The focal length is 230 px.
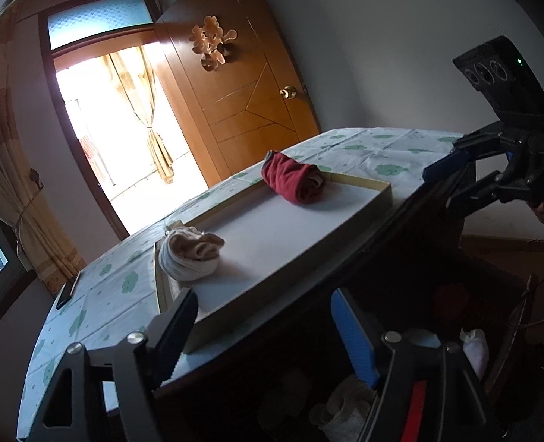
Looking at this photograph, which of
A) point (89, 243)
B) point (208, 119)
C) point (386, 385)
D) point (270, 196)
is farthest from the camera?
point (208, 119)

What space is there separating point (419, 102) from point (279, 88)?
0.548 metres

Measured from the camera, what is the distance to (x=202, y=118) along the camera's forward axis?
1212 mm

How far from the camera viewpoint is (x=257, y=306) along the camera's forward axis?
17.5cm

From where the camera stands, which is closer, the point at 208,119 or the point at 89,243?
the point at 89,243

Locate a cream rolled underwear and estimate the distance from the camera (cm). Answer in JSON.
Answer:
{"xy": [189, 253], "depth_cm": 21.1}

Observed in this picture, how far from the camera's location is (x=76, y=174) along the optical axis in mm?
749

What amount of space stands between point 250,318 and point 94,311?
0.966 feet

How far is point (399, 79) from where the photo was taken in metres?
0.581

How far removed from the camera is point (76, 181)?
754 mm

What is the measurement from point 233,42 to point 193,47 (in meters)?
0.283

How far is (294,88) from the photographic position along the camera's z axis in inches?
31.62

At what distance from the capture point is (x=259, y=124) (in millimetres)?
1011

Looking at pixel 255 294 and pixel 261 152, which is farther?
pixel 261 152

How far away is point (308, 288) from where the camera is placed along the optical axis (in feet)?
0.592

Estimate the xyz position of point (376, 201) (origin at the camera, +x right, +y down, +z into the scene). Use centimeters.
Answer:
(10.6, -2.1, 21.5)

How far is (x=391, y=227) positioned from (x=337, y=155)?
29.1 cm

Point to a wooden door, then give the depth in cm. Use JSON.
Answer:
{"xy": [254, 101], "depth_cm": 94.5}

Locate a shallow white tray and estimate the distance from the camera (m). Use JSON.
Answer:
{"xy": [289, 239], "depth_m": 0.253}

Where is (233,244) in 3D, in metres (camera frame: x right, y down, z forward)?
(-0.049, 0.029, 0.287)
